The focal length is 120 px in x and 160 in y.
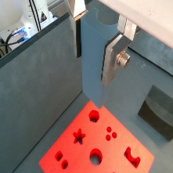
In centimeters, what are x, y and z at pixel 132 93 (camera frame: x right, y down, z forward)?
(18.8, 2.2, 50.0)

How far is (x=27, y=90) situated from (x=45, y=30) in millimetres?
166

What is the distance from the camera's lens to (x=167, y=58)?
539 millimetres

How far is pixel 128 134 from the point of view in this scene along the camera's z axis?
369 mm

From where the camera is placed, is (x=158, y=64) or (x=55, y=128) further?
(x=158, y=64)

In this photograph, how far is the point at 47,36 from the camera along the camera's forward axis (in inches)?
16.70

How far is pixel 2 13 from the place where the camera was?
706 mm

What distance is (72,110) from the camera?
0.47m

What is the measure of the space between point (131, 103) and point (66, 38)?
312 mm

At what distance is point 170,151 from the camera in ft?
1.29

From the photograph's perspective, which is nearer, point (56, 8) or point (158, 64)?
point (158, 64)

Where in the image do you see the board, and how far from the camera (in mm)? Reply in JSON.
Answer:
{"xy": [82, 150], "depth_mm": 350}

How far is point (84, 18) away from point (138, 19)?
0.07 meters

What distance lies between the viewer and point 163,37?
2.72 inches

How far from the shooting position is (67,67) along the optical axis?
0.47 metres

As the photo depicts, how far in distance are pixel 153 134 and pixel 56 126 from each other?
0.34 metres

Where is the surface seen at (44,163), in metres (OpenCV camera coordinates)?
(-0.117, 0.159, 0.335)

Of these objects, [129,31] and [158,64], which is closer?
[129,31]
